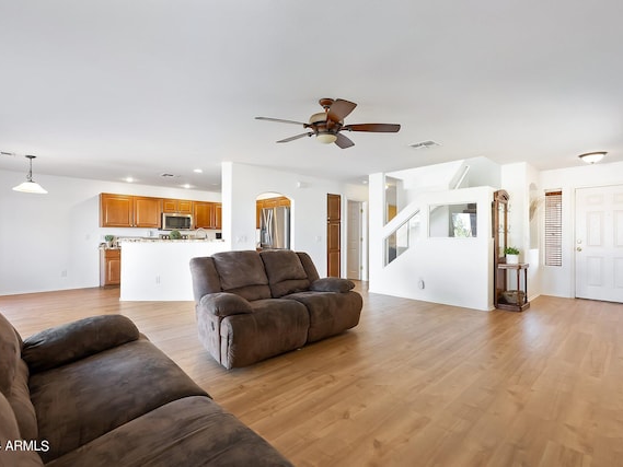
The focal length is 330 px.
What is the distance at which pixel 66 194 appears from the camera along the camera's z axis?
692cm

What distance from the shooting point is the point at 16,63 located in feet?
7.66

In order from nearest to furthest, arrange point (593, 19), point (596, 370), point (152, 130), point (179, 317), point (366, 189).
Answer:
1. point (593, 19)
2. point (596, 370)
3. point (152, 130)
4. point (179, 317)
5. point (366, 189)

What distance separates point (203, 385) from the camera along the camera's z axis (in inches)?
99.2

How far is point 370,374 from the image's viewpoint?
2.65 metres

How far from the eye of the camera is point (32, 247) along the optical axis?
6.52 metres

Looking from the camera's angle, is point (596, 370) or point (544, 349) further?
point (544, 349)

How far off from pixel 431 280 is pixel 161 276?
4.65m

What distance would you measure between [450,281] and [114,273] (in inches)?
269

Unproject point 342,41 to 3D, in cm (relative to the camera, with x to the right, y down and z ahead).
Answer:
(19, -118, 199)

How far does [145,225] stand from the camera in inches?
311

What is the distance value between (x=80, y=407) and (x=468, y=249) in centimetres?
500

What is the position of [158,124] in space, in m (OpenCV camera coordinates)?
(-1.64, -1.17, 3.54)

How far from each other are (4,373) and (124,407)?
43 centimetres

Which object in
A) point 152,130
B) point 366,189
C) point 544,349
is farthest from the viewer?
point 366,189

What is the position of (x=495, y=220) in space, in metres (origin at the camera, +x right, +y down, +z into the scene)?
(2.83, -0.20, 4.91)

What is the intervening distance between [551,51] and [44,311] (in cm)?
667

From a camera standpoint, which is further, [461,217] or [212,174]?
[212,174]

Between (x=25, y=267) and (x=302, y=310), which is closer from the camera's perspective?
(x=302, y=310)

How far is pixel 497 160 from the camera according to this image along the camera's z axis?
5024 millimetres

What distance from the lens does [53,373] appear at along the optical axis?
161 centimetres

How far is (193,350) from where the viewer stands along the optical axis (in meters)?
3.26

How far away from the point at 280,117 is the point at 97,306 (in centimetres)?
437
